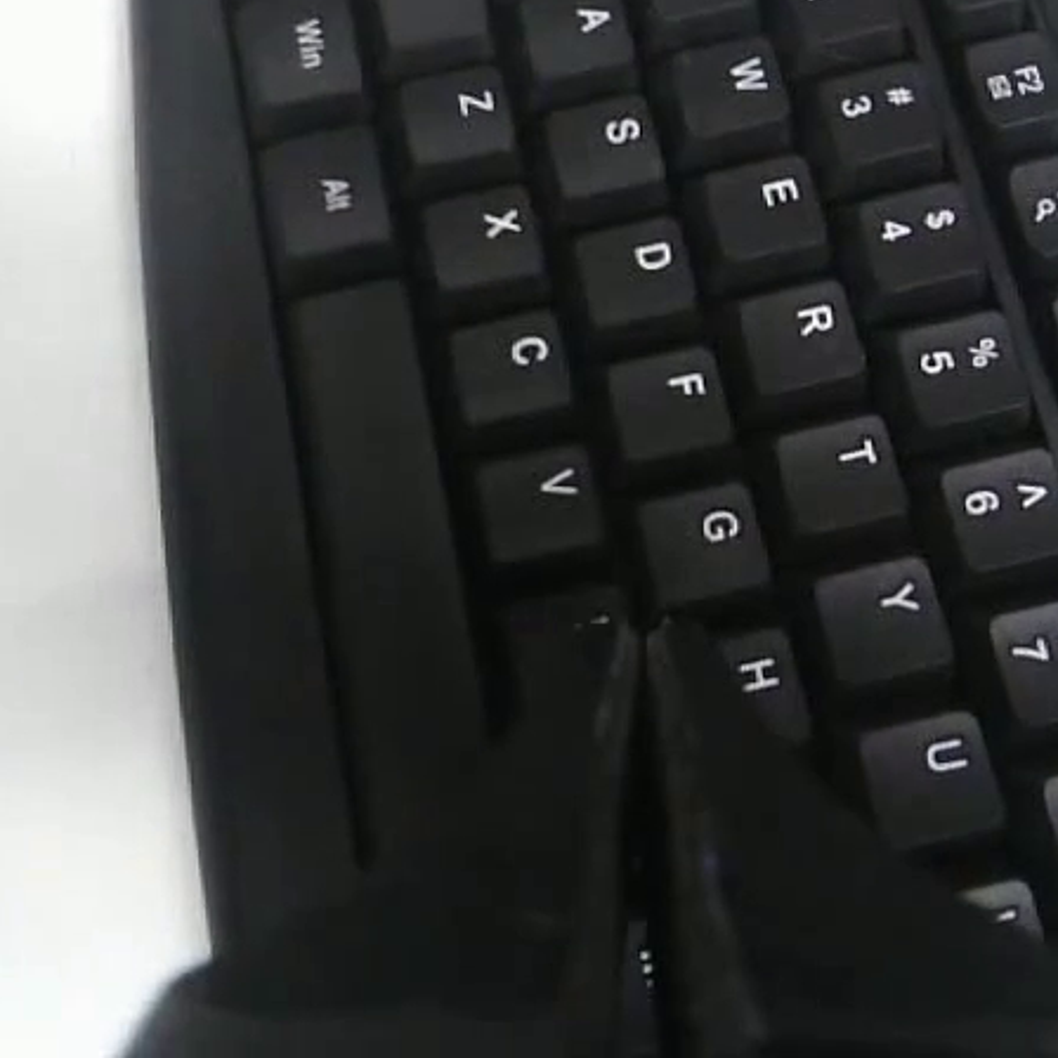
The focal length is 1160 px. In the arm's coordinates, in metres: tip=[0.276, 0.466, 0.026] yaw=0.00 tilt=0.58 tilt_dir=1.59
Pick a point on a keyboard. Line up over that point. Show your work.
Keyboard: pixel (752, 277)
Going straight down, the gripper lands at: (639, 762)
Offset right in the picture ≈ 0.014 m
Offset up in the picture ≈ 0.062 m
Picture right, in the arm's axes = (cos(yaw), sin(yaw)) = (cos(0.00), sin(0.00)) = (1.000, 0.000)
Picture up, in the arm's axes = (-sin(yaw), cos(yaw)) = (0.000, 1.000)
Move = offset right * picture right + offset up * picture up = 0.014 * (1.000, 0.000) + 0.062 * (0.000, 1.000) = (0.014, 0.062) m
New position = tip + move = (0.276, 0.466) + (0.014, 0.062) = (0.290, 0.528) m
Length of the move = sqrt(0.014^2 + 0.062^2) = 0.064 m
Lined up already (within 0.02 m)? 0.064 >= 0.02, so no
